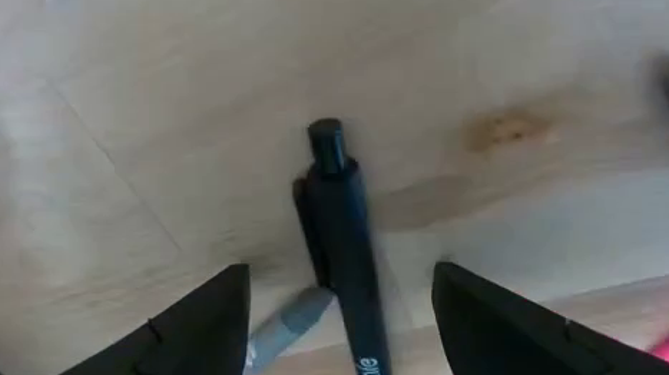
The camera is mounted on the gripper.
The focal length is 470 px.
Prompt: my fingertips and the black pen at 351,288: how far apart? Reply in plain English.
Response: I estimate 0.3 centimeters.

